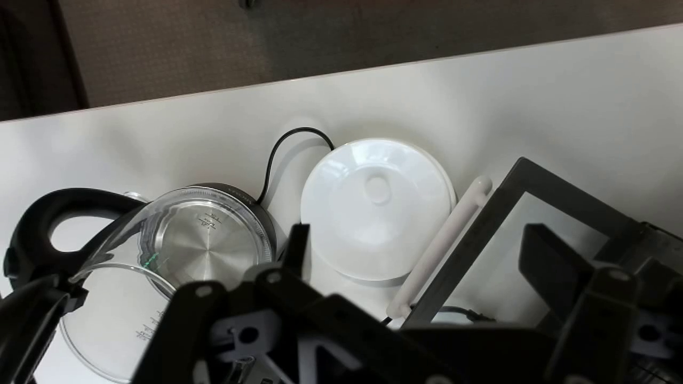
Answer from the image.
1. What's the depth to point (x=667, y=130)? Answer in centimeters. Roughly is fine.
41 cm
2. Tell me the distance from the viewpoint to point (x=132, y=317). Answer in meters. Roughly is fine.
0.30 m
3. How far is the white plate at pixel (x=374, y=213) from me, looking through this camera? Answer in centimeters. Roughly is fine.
46 cm
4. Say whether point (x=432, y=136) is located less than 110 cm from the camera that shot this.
yes
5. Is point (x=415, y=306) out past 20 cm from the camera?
yes
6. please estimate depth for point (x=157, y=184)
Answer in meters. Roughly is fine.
0.49 m
